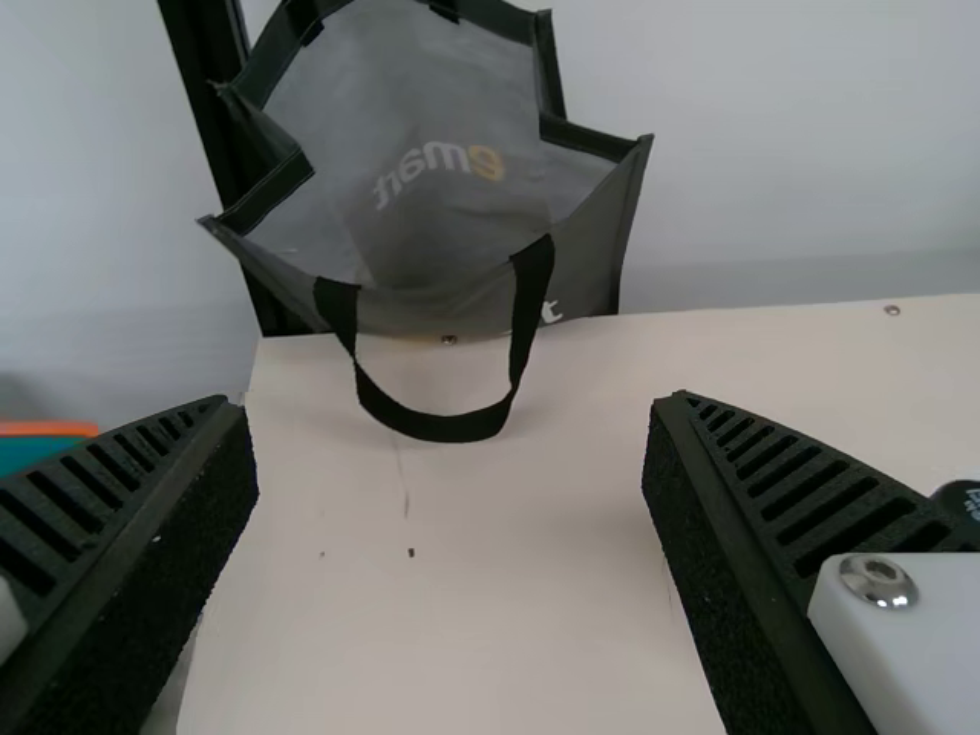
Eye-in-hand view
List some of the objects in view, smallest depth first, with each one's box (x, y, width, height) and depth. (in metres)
- teal and orange object: [0, 421, 98, 57]; 0.404 m
- gray tote bag: [201, 0, 451, 443]; 0.599 m

